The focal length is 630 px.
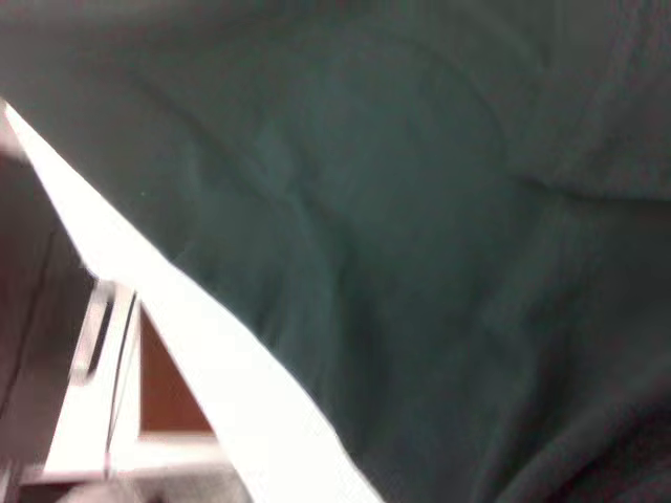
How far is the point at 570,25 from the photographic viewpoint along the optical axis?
0.838 ft

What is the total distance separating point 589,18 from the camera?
9.91 inches

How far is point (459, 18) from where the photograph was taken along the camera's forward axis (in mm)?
282
